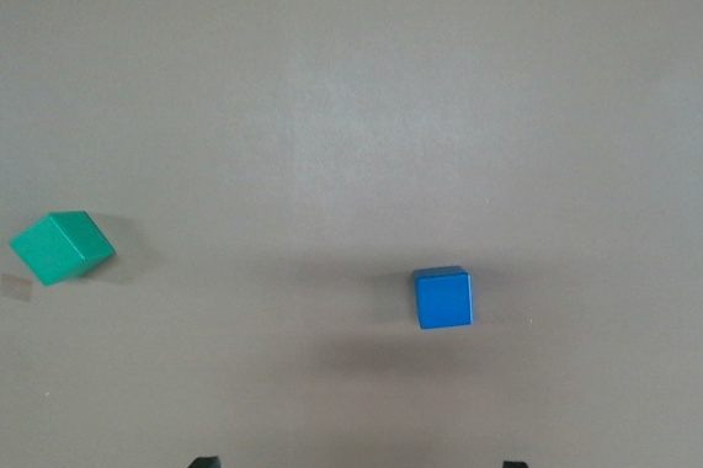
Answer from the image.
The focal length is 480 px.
<question>What would you say the width of the blue cube at pixel (445, 302) is?</question>
<answer>5.1 centimeters</answer>
